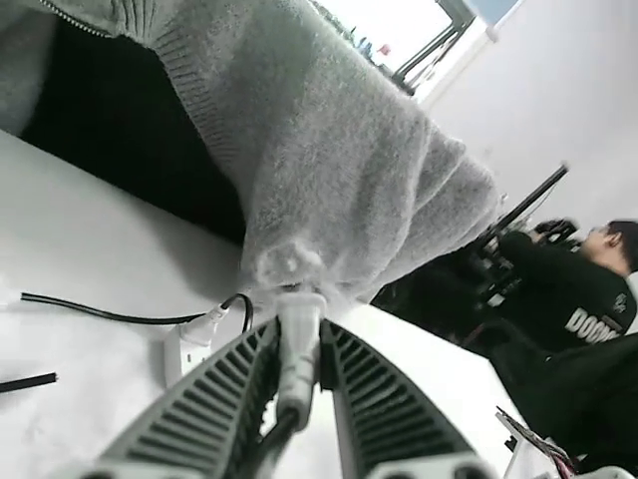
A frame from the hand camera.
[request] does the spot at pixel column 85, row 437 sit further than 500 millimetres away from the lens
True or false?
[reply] False.
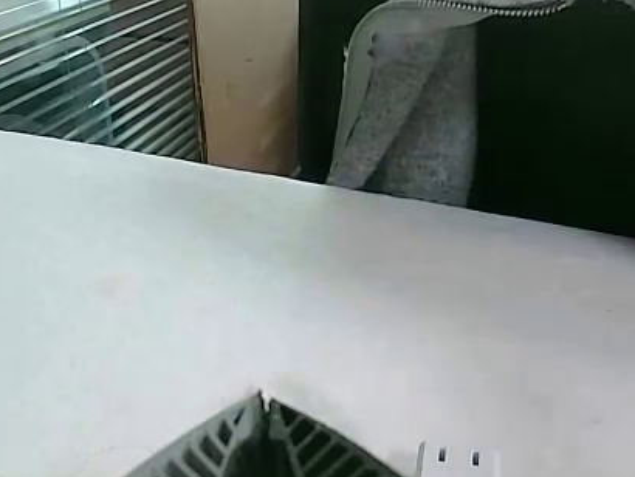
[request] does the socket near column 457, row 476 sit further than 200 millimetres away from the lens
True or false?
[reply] True.
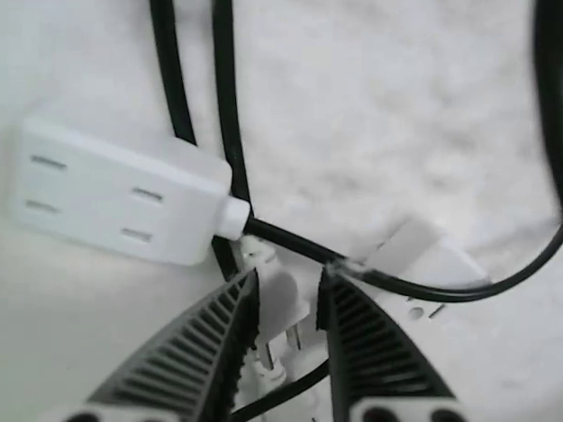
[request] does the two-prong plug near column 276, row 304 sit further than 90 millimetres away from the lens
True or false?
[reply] True.
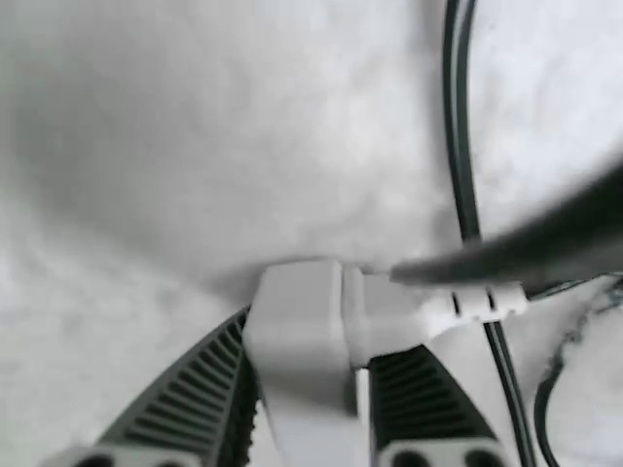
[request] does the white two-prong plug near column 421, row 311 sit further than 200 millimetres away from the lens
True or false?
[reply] False.
